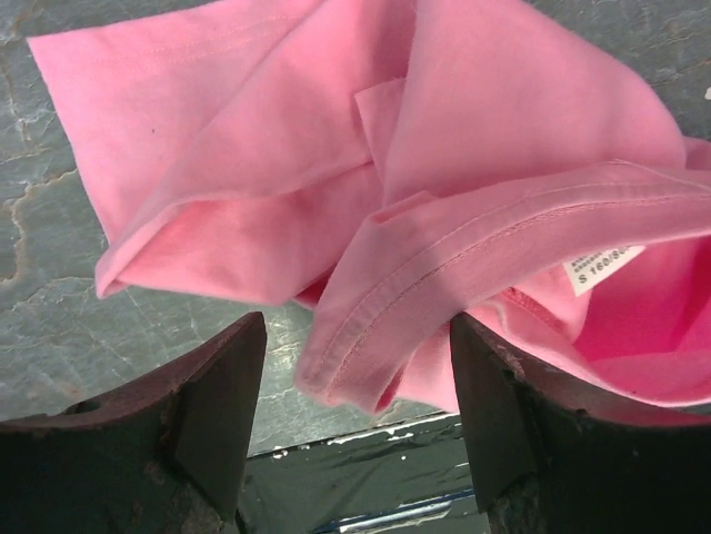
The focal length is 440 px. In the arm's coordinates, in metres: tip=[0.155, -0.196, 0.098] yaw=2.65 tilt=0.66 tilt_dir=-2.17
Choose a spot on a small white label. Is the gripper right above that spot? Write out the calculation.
Small white label: pixel (586, 272)
Where the gripper would land: (355, 322)
Offset right in the image ≈ 0.077 m
Offset up in the image ≈ 0.017 m
Image right, in the arm's axes = (cos(yaw), sin(yaw)) = (cos(2.65), sin(2.65)) = (-0.882, 0.472)
Image up, in the arm's axes = (-sin(yaw), cos(yaw)) = (-0.472, -0.882)
Move = offset right * image right + offset up * image up = 0.077 * (-0.882, 0.472) + 0.017 * (-0.472, -0.882) = (-0.076, 0.021) m
Goal = tip + move = (0.155, -0.196) + (-0.076, 0.021) = (0.079, -0.175) m
Length of the move = sqrt((-0.076)^2 + 0.021^2) = 0.079 m
Lined up (within 0.02 m)? 0.079 >= 0.02, so no
